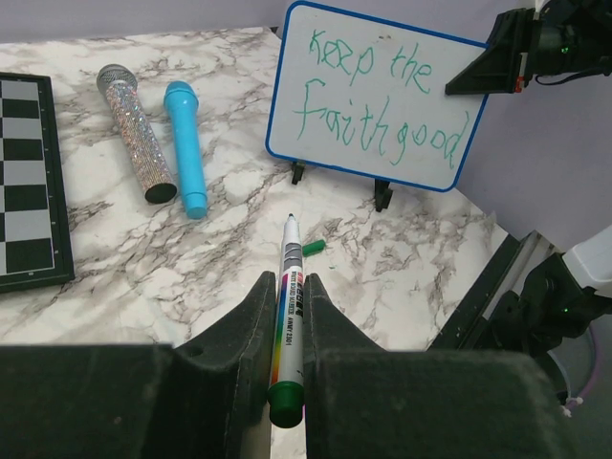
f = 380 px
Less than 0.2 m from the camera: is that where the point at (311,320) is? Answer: yes
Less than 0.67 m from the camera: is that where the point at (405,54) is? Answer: yes
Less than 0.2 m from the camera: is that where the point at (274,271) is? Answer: no
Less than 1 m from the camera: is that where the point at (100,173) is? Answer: yes
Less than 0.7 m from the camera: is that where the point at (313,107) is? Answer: yes
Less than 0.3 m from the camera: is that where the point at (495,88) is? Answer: no
